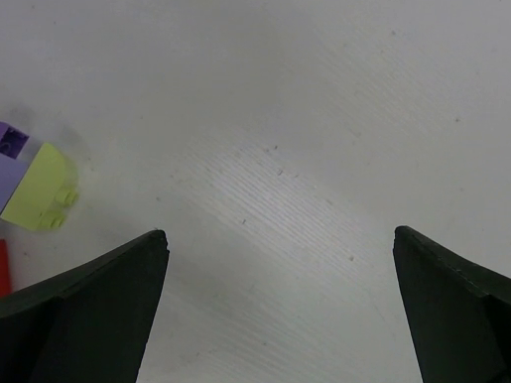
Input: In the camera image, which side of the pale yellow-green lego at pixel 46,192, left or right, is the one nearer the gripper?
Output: right
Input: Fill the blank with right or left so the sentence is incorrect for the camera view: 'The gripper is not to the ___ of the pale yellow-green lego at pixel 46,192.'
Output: right
